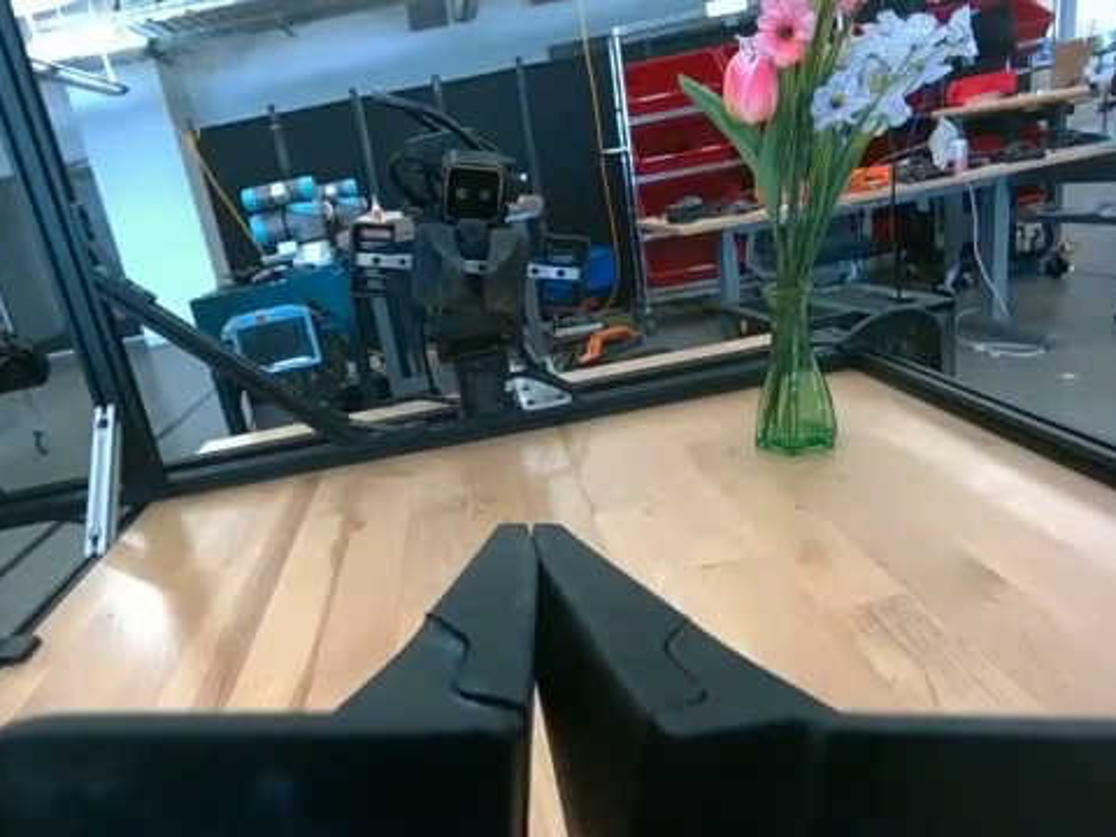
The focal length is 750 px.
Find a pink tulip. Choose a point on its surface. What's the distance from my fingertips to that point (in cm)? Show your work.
Where the fingertips would meet: pixel (536, 551), depth ~ 10.9 cm
Pink tulip: pixel (752, 89), depth ~ 47.0 cm
Forward = object depth - fingertip depth = 47.0 - 10.9 = 36.1 cm
Right of the fingertips ~ 17.1 cm
Down from the fingertips ~ -22.9 cm
Distance = sqrt(forward**2 + right**2 + down**2) = sqrt(36.1**2 + 17.1**2 + (-22.9)**2) = 46.0 cm
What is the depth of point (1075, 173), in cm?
300.0
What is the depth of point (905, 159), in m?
2.926
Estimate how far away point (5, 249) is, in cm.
465.6
